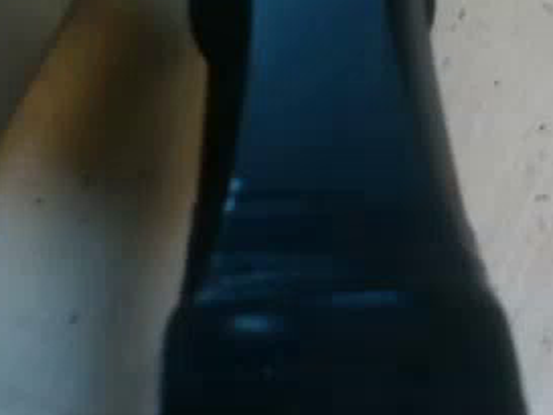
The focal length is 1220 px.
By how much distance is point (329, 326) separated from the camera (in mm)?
97

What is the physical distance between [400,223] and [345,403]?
0.019 metres

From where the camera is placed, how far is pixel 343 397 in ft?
0.302

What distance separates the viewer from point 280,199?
107 millimetres

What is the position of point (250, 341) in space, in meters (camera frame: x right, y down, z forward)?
(-0.002, 0.010, 0.096)

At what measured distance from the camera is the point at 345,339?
9.6cm

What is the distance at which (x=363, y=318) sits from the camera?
9.7 cm

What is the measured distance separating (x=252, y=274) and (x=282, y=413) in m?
0.014

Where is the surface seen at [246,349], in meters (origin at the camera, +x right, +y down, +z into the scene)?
(-0.002, 0.011, 0.095)

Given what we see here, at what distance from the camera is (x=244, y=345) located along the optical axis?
95 mm

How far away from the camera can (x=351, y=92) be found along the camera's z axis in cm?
11.6

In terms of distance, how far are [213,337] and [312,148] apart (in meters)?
0.023

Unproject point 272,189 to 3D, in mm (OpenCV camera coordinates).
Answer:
(0, -2, 107)

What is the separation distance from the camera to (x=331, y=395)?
0.092 m

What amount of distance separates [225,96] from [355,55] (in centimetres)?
1.3

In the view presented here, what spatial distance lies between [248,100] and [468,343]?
34mm

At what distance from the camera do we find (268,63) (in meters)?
0.118
